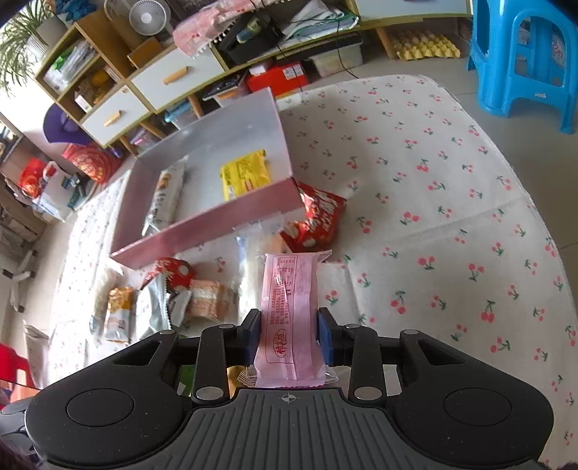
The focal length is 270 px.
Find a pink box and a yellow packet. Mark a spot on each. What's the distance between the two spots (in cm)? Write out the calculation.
Pink box: at (247, 126), depth ≈ 37.9 cm
Yellow packet: at (245, 173), depth ≈ 29.3 cm
Offset across the image ≈ 10.4 cm
Depth offset = 37.9 − 29.3 = 8.6 cm
Straight-line distance = √(offset across the image² + depth offset²) = √(10.4² + 8.6²) = 13.5 cm
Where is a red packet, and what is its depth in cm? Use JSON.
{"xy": [314, 234], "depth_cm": 22.6}
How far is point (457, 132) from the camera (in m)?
0.245
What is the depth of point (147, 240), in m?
0.278
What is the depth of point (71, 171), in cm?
132.7
